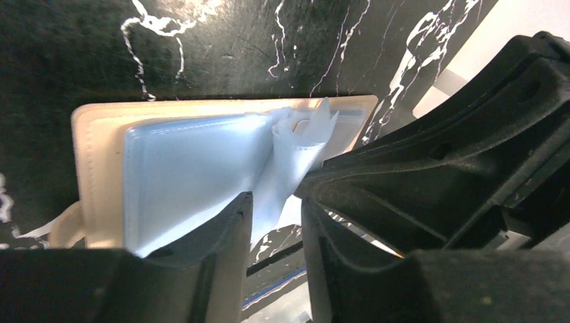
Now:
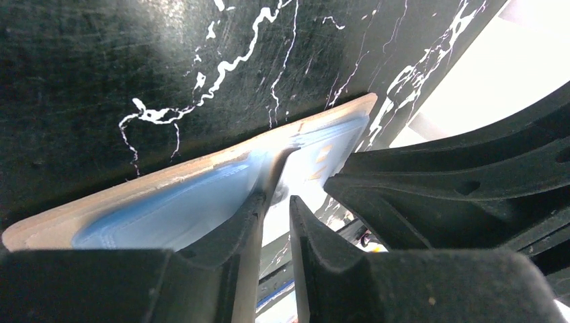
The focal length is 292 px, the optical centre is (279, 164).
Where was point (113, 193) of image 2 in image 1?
[121, 106]
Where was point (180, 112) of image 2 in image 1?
[182, 24]
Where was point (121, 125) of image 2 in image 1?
[123, 29]
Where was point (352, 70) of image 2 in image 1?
[364, 7]
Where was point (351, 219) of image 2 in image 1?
hidden
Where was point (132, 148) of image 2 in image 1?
[136, 58]
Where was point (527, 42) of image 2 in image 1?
out of view
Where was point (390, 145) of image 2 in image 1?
[412, 111]
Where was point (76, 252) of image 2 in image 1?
on the gripper
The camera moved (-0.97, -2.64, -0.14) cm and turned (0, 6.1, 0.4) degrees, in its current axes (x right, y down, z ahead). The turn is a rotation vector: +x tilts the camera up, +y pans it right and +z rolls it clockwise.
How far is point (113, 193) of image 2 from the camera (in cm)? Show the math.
Same point in image 1: (121, 106)
Lens distortion: small
With the camera's turn undone = (121, 106) rotated by (0, -6.1, -0.4) degrees = (78, 103)
Shift in y = 103 − 193 = -90 px
Pixels from centre = 103 − 164 = -61 px
Depth = (focal length × move down − pixels from centre × move ahead) / shift = (292 × (-2.64) − (-61) × (-0.14)) / (-90) = (-770.88 − 8.54) / (-90) = -779.42 / (-90) = 8.7 cm
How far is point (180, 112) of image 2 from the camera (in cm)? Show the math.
Same point in image 1: (182, 24)
Lens distortion: small
With the camera's turn undone = (182, 24) rotated by (0, -6.1, -0.4) degrees = (145, 19)
Shift in y = 19 − 112 = -93 px
Pixels from centre = 19 − 164 = -145 px
Depth = (focal length × move down − pixels from centre × move ahead) / shift = (292 × (-2.64) − (-145) × (-0.14)) / (-93) = (-770.88 − 20.3) / (-93) = -791.18 / (-93) = 8.5 cm
